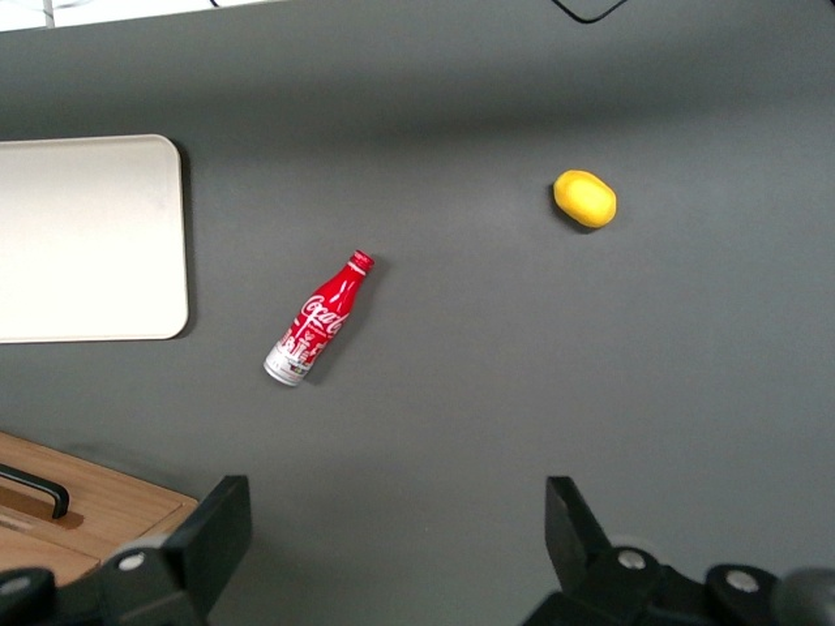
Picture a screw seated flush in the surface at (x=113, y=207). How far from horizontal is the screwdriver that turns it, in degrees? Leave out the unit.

90

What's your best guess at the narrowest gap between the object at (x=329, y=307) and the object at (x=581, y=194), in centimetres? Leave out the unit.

24.0

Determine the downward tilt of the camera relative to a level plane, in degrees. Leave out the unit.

86

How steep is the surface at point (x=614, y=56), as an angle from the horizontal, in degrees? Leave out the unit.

0

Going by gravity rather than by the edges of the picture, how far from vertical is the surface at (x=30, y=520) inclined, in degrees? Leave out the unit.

1

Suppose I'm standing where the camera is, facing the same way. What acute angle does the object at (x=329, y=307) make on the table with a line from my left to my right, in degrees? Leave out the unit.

53

